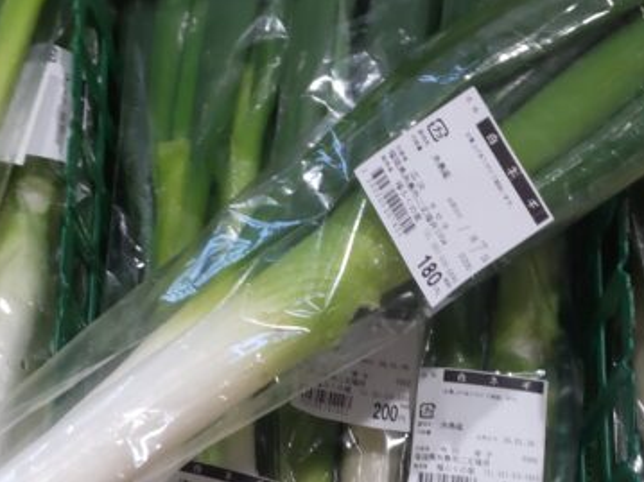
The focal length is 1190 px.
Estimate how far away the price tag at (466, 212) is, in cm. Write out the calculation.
Opposite edges: (410, 124), (494, 264)
Actual size ≈ 5.9 cm
Size in pixels = sqrt((494 - 410)^2 + (264 - 124)^2) = 163 px
Depth = focal length * actual size / size in pixels = 1190 * 5.9 / 163 = 43.1 cm
